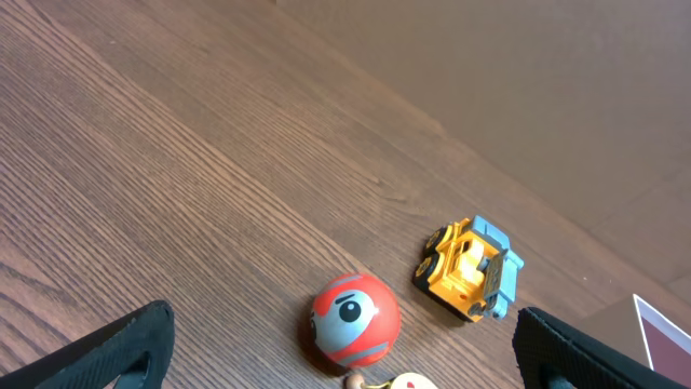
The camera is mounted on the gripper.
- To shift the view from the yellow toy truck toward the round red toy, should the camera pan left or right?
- Left
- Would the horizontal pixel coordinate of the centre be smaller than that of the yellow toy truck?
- Yes
